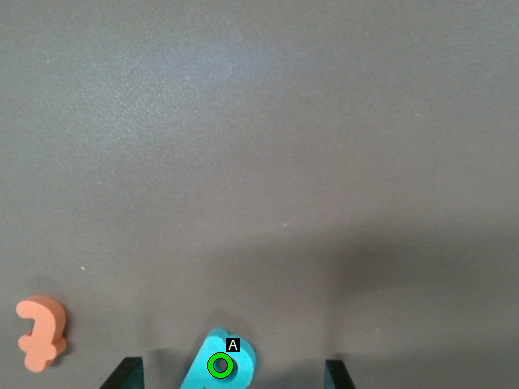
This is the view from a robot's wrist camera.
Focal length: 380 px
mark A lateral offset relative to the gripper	0.7 centimetres left
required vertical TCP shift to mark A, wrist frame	0.4 centimetres up
